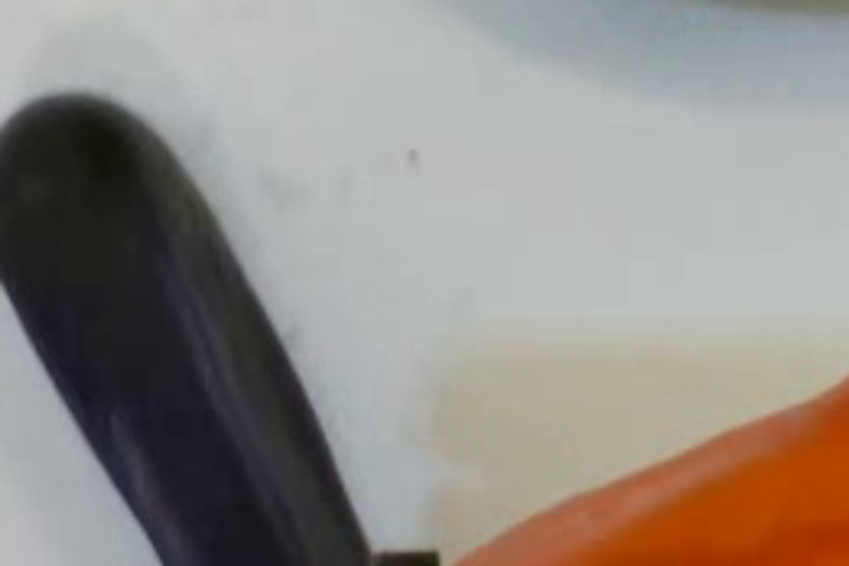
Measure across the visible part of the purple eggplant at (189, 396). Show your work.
Real span: about 4.3 cm
Edges: (92, 447), (282, 348)
Apparent span = sqrt((282 - 92)^2 + (447 - 348)^2) = 214 px
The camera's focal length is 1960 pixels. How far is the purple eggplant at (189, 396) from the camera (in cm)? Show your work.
Depth = focal length * real span / apparent span = 1960 * 4.3 / 214 = 39.4 cm
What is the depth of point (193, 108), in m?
0.414
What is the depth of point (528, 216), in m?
0.389
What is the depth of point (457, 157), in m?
0.395
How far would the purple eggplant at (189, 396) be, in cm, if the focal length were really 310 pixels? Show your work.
Depth = focal length * real span / apparent span = 310 * 4.3 / 214 = 6.2 cm
